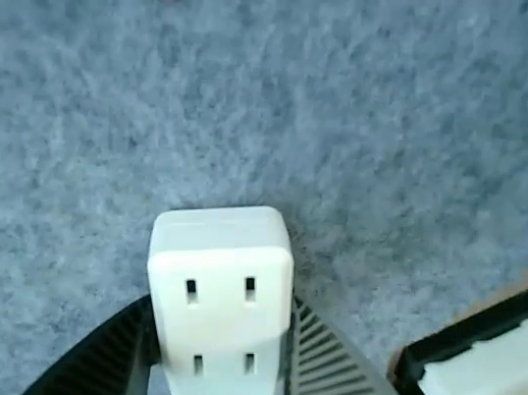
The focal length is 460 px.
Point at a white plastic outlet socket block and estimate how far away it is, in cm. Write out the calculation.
Position in the image: (221, 269)
Edges: (154, 311), (290, 304)
Size in the image = sqrt((290 - 154)^2 + (311 - 304)^2) = 136 px
Actual size: about 3.1 cm
Depth = focal length * actual size / size in the image = 460 * 3.1 / 136 = 10.5 cm
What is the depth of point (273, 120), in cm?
9.6
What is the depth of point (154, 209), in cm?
10.3
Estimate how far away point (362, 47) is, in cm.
9.0
